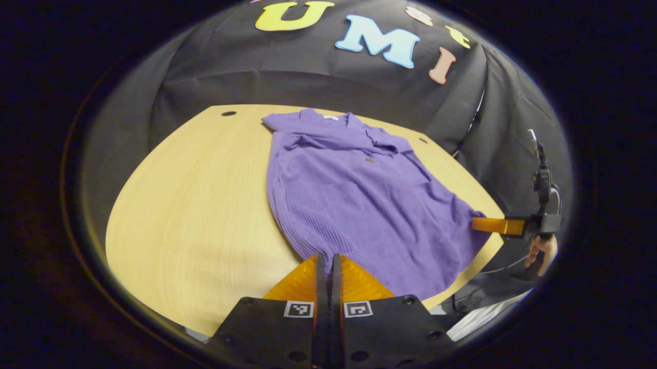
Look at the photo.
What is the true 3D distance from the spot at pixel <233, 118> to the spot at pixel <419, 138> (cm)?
85.5 cm.
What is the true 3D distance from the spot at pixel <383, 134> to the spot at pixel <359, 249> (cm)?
42.9 cm.
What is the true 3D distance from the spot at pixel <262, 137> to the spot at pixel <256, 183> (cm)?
18.9 cm.
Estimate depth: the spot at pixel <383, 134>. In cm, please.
47.7 cm.
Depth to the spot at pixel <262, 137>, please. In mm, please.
373 mm.
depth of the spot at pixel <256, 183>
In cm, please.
25.1 cm.
